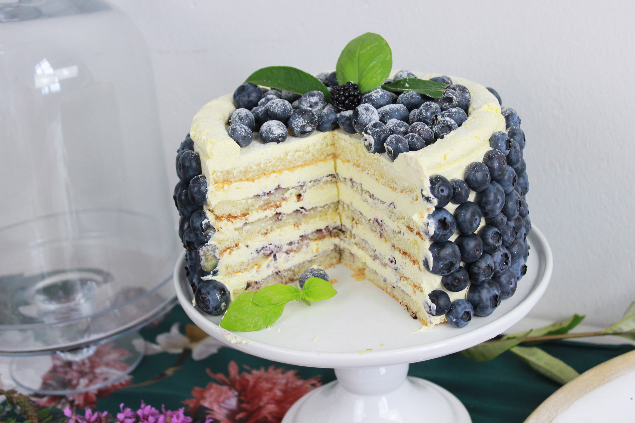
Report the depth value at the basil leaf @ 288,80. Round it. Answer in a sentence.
The photo places the basil leaf @ 288,80 at a depth of 50 cm.

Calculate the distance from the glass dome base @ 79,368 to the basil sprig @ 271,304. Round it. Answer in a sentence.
The Euclidean distance from the glass dome base @ 79,368 to the basil sprig @ 271,304 measures 23 cm.

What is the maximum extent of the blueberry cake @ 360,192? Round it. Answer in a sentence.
Along its longest axis, the blueberry cake @ 360,192 measures 20 cm.

